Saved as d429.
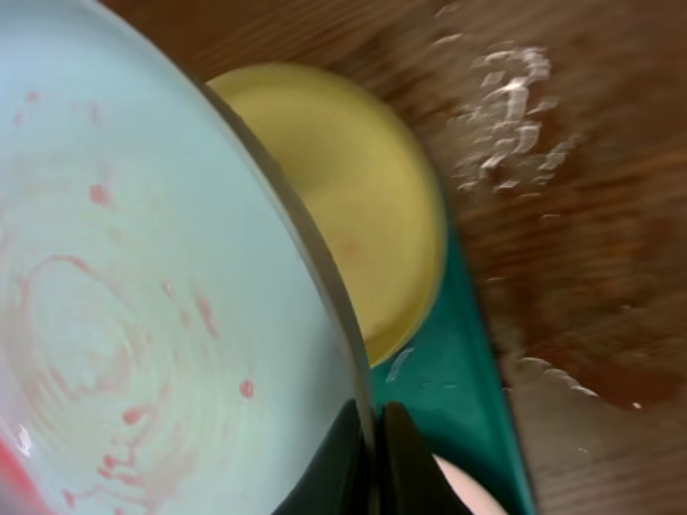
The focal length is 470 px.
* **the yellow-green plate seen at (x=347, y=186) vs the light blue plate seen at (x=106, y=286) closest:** light blue plate
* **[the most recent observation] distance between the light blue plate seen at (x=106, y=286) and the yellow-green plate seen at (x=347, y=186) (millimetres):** 162
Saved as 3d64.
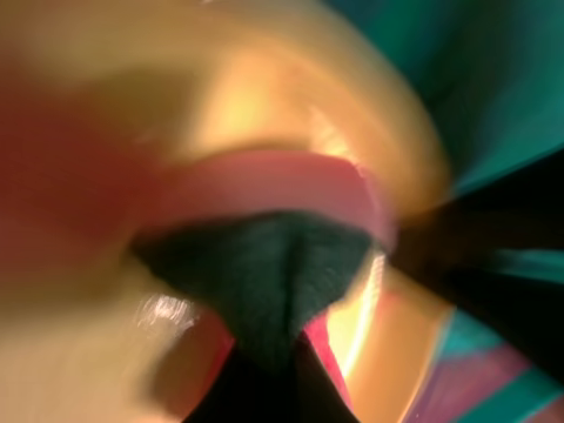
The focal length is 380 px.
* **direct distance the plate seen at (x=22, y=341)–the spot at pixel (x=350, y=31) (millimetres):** 117
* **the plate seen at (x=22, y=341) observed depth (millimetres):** 97
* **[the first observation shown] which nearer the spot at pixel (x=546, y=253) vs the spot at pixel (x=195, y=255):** spot at pixel (x=195, y=255)
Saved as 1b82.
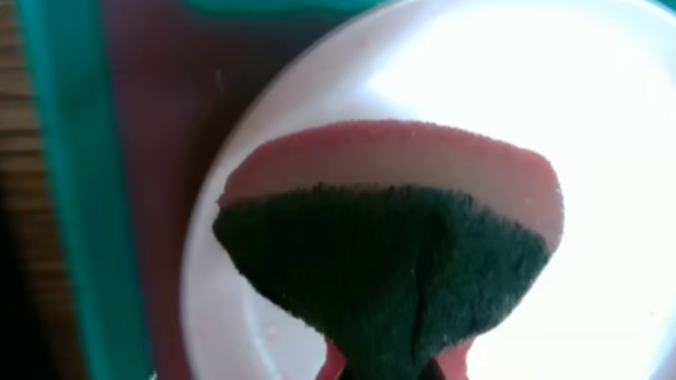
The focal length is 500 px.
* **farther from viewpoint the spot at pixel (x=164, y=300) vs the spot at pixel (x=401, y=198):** spot at pixel (x=164, y=300)
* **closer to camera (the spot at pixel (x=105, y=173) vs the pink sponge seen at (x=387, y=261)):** pink sponge seen at (x=387, y=261)
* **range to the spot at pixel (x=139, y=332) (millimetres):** 167
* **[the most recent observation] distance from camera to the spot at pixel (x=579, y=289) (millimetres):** 170
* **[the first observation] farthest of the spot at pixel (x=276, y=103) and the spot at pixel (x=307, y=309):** spot at pixel (x=276, y=103)
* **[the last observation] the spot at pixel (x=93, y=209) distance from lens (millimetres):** 151
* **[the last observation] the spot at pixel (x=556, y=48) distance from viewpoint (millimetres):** 148
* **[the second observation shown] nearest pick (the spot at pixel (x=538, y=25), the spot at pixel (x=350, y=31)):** spot at pixel (x=350, y=31)
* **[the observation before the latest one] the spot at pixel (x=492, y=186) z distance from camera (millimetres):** 99
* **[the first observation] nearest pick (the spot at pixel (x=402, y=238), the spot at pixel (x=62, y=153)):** spot at pixel (x=62, y=153)
